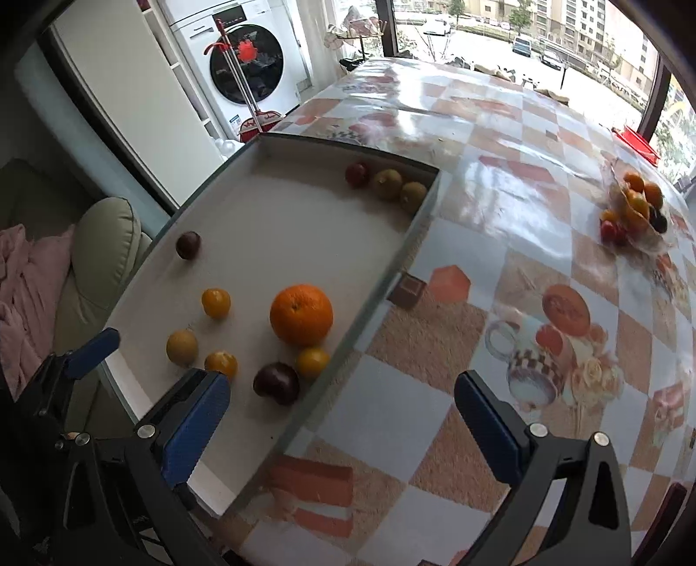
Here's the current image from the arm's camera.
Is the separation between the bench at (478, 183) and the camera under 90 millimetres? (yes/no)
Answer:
No
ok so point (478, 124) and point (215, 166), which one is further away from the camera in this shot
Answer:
Point (215, 166)
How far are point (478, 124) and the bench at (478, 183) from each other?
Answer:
129 millimetres
